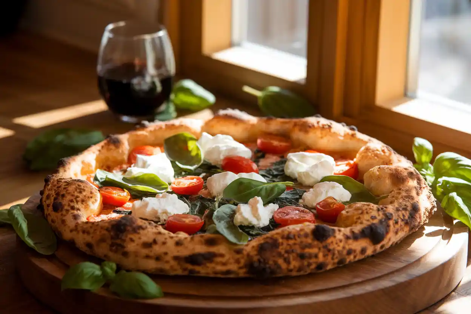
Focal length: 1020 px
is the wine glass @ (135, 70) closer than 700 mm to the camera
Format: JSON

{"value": false}

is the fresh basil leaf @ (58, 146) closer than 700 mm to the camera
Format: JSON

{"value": false}

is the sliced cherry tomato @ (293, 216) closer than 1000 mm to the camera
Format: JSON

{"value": true}

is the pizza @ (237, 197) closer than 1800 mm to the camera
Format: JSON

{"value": true}

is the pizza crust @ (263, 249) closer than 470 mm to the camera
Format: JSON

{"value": false}

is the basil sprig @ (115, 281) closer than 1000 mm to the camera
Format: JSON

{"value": true}

